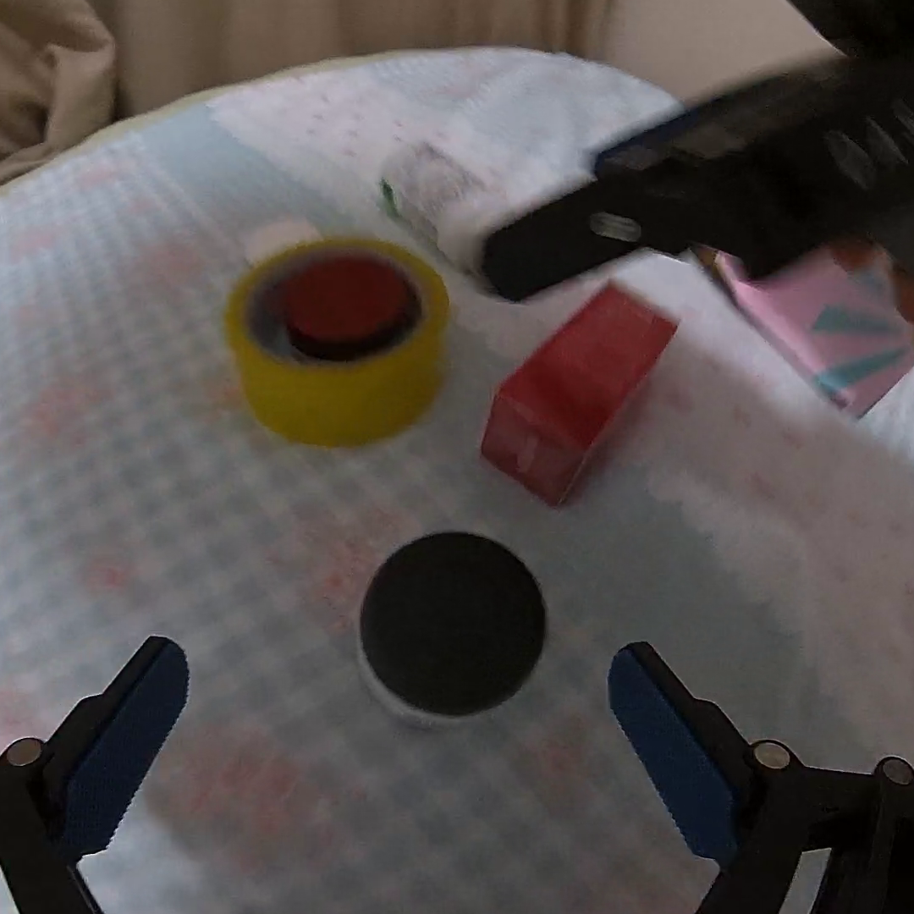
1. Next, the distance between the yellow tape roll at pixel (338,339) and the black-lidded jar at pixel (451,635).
About 12.3 cm, straight-line.
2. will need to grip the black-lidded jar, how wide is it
My estimate is 5.3 cm.
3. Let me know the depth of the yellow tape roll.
Somewhere near 19.8 cm.
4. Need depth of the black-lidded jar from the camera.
Approximately 13.9 cm.
